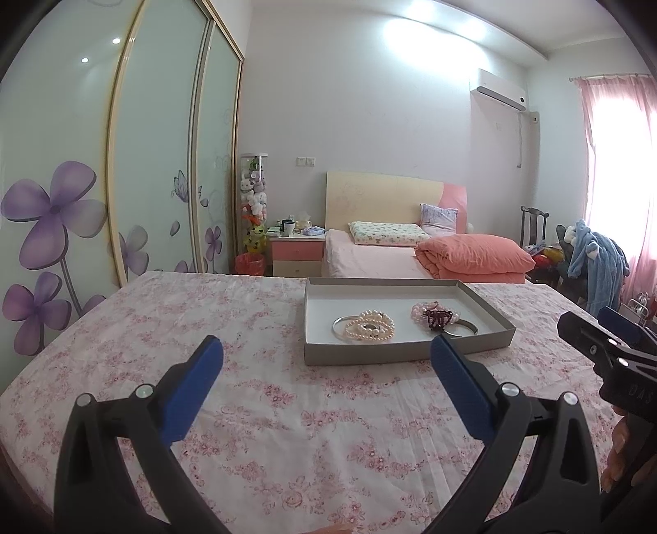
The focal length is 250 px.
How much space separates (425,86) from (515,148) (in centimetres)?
139.1

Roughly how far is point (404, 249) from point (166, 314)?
1.775 meters

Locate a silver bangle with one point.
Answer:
(335,323)

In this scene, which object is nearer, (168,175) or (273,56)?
(168,175)

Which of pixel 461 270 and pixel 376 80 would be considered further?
pixel 376 80

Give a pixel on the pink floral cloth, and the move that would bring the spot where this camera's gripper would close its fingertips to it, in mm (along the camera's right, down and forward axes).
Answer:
[255,394], offset (-79, 103, 111)

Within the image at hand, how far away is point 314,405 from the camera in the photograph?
0.774ft

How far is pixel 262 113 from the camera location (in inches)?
80.07

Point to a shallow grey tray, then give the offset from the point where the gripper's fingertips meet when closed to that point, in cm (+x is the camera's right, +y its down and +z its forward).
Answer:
[370, 353], offset (5.2, 6.9, 16.1)

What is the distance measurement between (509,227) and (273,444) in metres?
3.383

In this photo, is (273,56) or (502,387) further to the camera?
(273,56)

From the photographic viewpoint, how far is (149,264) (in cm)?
102.1

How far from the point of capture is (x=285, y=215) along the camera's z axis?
93.64 inches

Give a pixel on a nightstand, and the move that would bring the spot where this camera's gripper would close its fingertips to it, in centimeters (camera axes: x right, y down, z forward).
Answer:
(296, 253), offset (-26.7, -16.1, 200.5)

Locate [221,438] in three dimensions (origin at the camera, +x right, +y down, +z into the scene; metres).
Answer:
(-0.098, 0.158, 0.181)

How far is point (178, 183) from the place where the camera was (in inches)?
49.17

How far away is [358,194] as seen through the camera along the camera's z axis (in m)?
2.288

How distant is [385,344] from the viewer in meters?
0.288

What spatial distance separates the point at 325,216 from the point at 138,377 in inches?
89.76

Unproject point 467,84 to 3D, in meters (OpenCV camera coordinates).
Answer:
(1.576, -2.072, 1.959)

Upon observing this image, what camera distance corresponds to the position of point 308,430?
0.203 meters

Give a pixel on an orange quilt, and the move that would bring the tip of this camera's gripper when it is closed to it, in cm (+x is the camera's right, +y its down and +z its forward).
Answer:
(472,255), offset (81.6, -10.7, 112.2)
